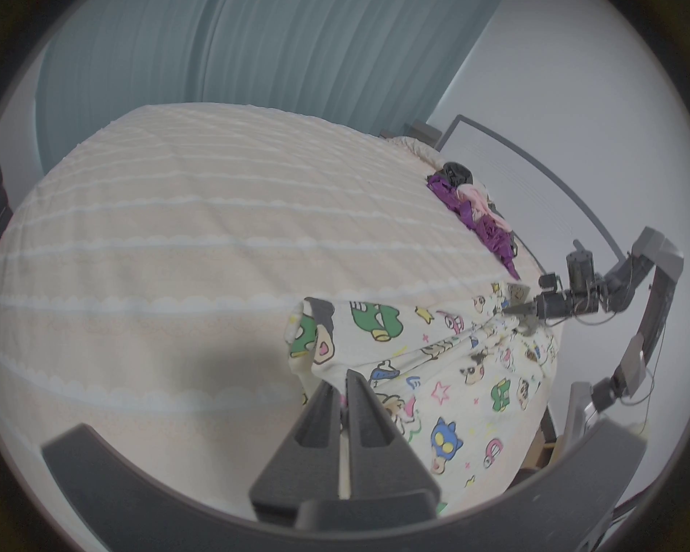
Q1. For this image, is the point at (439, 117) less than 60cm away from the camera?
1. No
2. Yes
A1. 1. No

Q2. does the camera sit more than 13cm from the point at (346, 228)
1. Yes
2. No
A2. 1. Yes

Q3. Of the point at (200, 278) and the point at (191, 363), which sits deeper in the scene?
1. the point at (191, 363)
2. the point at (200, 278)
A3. 2. the point at (200, 278)

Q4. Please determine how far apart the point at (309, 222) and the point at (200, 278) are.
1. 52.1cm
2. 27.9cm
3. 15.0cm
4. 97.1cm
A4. 3. 15.0cm

